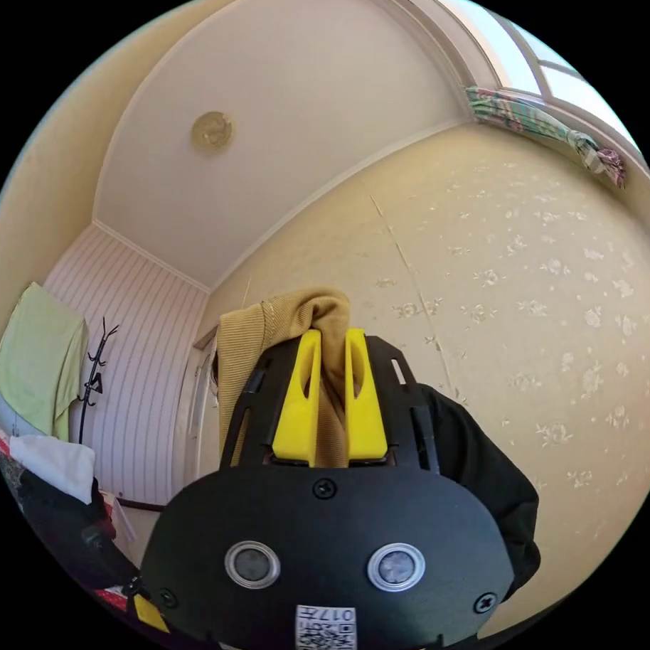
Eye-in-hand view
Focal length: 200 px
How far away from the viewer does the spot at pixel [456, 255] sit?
Approx. 0.563m
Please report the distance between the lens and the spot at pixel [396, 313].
Approx. 0.638m
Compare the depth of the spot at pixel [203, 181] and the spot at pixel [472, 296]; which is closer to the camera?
The spot at pixel [472, 296]
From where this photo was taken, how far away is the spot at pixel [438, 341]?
Approx. 0.508m
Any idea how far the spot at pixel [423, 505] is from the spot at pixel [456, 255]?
Approx. 0.725m
